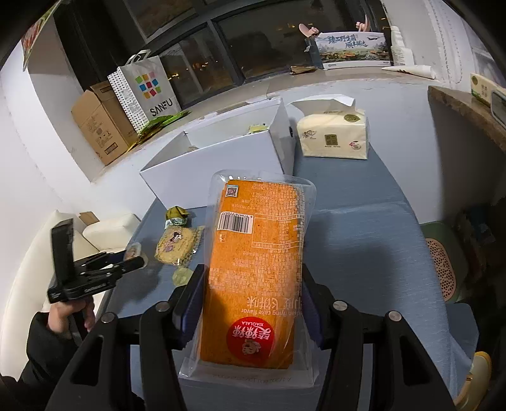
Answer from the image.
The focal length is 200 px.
<question>How far off is the cardboard box located at (99, 114) from whoever took this picture?
1) 587 millimeters 2) 1983 millimeters 3) 319 millimeters 4) 1078 millimeters</question>
<answer>1</answer>
<question>Is the white box located at (178, 176) nearer the camera than the long orange snack pack, or is it the reverse?
1) the long orange snack pack 2) the white box</question>
<answer>1</answer>
<question>Hey, how wide's the long orange snack pack?
1) 28 millimeters 2) 9 millimeters 3) 15 millimeters 4) 49 millimeters</question>
<answer>4</answer>
<question>Can you measure the white box located at (178, 176) to the cardboard box located at (99, 114)?
1) 722 millimeters 2) 1132 millimeters</question>
<answer>1</answer>
